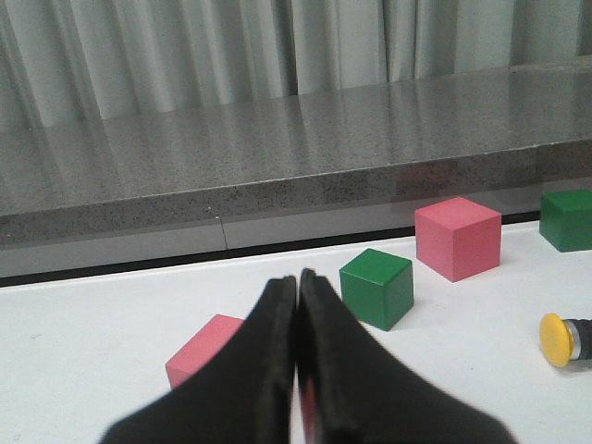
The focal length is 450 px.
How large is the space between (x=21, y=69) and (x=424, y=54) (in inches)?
38.68

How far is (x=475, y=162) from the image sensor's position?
20.59 inches

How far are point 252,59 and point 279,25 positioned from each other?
11.0 centimetres

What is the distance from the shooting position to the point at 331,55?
3.713 ft

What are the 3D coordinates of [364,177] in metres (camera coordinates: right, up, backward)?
(0.080, 0.029, -0.530)

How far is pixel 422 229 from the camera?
48.9cm

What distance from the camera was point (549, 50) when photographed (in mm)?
1136

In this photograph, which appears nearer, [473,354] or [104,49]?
[473,354]

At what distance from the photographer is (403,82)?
109.3cm

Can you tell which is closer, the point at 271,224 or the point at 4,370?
the point at 4,370

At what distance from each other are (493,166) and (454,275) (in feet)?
0.488

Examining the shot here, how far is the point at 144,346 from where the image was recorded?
0.437 meters

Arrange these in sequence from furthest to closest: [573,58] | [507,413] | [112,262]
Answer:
[573,58] → [112,262] → [507,413]

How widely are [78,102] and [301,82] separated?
0.571 metres

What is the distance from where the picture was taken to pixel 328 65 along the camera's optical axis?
1142 millimetres

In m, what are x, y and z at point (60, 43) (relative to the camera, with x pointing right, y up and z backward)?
(-0.571, 0.383, -1.107)

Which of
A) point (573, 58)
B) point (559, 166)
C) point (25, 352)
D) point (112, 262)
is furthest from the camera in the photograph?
point (573, 58)

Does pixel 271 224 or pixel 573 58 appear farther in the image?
pixel 573 58

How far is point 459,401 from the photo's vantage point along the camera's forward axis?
0.065 m

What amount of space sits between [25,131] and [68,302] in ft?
2.639

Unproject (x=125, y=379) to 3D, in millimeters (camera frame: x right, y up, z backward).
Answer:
(-150, -155, -399)

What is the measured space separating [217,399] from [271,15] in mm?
1107

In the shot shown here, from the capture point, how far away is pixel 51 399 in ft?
1.279
